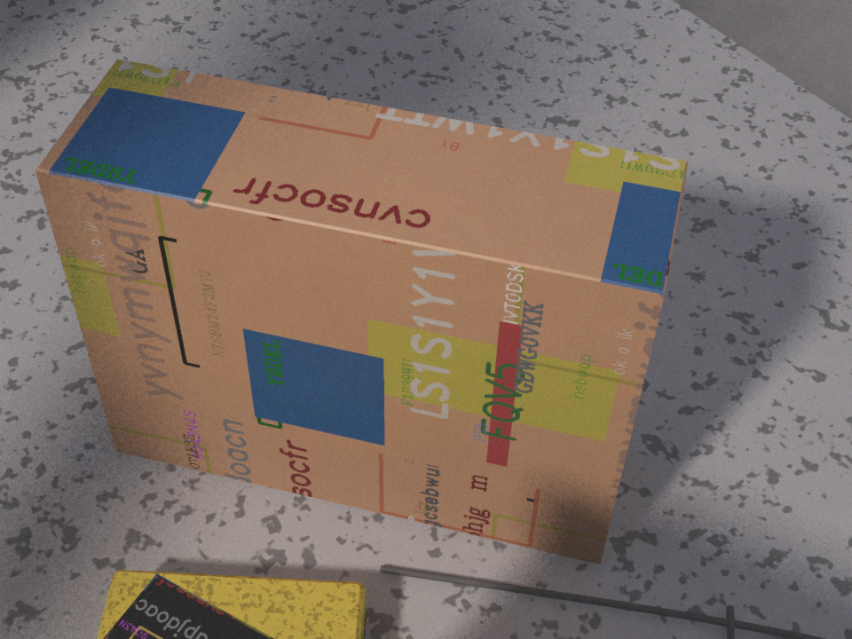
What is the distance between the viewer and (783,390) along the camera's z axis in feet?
1.89

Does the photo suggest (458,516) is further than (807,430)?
No

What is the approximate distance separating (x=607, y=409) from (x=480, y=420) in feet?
0.17

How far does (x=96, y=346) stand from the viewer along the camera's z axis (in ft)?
1.60

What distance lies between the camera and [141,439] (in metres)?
0.53

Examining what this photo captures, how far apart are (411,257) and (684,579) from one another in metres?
0.20

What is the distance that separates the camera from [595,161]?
429 mm

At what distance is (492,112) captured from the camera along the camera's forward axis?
71.3 centimetres

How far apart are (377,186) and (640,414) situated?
0.678ft

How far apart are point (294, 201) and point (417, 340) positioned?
0.219 ft

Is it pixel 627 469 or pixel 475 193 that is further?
pixel 627 469

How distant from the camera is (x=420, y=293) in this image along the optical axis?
416 mm

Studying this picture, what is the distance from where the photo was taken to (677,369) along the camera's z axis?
58.2cm

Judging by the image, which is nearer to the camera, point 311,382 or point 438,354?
point 438,354

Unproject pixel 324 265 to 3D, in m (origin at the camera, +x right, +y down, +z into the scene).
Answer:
(-0.035, -0.018, 0.418)

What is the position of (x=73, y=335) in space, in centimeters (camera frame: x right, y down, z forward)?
(-17.1, 0.8, 59.0)

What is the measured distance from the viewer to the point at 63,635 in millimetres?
483
